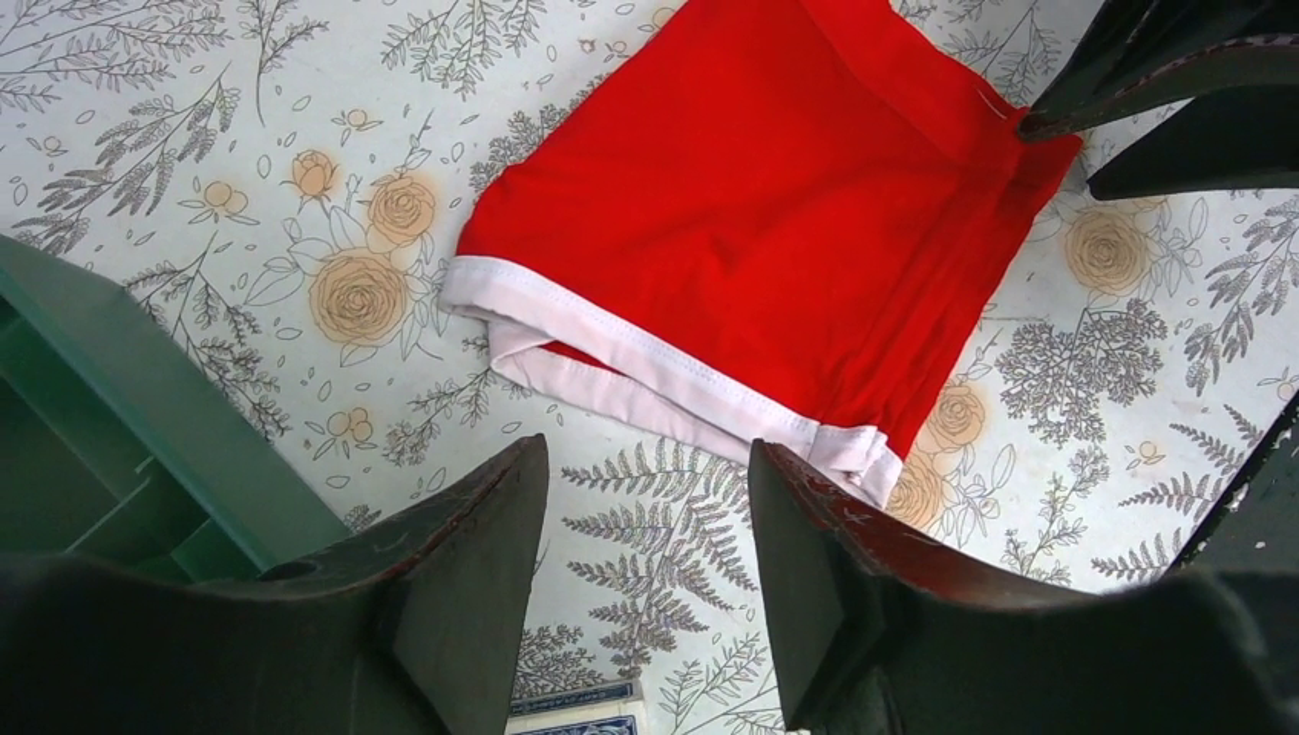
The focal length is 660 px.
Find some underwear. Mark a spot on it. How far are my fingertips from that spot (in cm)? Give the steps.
Where the fingertips would meet: pixel (643, 457), depth ≈ 14.9 cm
Underwear: pixel (732, 261), depth ≈ 27.5 cm
Forward = object depth - fingertip depth = 27.5 - 14.9 = 12.6 cm
Right of the fingertips ≈ 3.6 cm
Down from the fingertips ≈ -6.6 cm
Total distance = √(forward² + right² + down²) = √(12.6² + 3.6² + (-6.6)²) = 14.7 cm
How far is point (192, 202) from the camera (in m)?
0.266
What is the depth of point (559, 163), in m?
0.266
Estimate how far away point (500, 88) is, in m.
0.280
